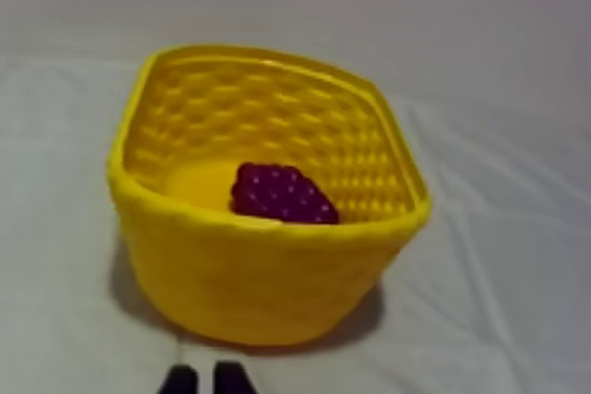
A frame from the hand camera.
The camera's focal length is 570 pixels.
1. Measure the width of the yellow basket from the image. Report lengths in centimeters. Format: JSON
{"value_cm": 16.1}
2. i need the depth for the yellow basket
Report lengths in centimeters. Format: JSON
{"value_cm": 29.3}
